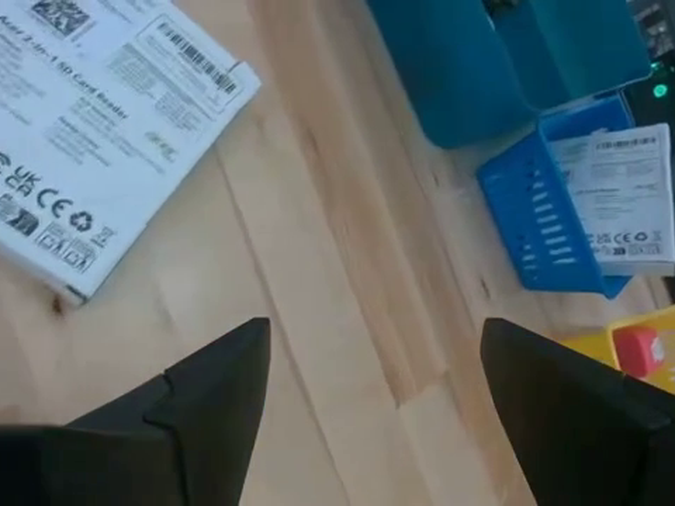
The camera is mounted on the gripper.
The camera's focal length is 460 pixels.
How much extra distance from the camera does the surface at (14, 148) have compared with the surface at (598, 429)? No need to be exact. Answer: 67 millimeters
How much extra distance from the camera does the surface at (594, 267) have compared with the surface at (411, 454)? No need to be exact. Answer: 45 millimeters
what is distance of the surface at (664, 127) to the camera
No need to be exact. Answer: 314 millimeters
What's the length of the vector from the surface at (411, 454) to the surface at (404, 31)? No need to be exact. Answer: 239 millimeters
So how far away from us is the surface at (620, 255) in this picture? No need to be exact. Answer: 278 millimeters
From this vantage point, how far off is the surface at (404, 31)? No need to be exact. Answer: 276 millimeters
